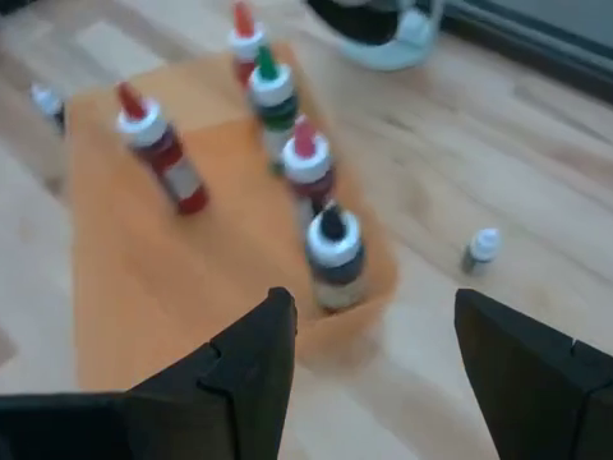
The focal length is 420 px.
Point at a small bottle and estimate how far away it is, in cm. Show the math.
Pixel: (150, 134)
Edge pixels: (141, 159), (177, 136)
Apparent span = √((177 - 141)² + (159 - 136)²) = 43 px
Real span ≈ 2.9 cm
Distance = focal length · real span / apparent span = 420 · 2.9 / 43 = 28.3 cm
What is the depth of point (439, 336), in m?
0.29
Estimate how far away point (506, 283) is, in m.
0.31
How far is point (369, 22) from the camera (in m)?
0.37
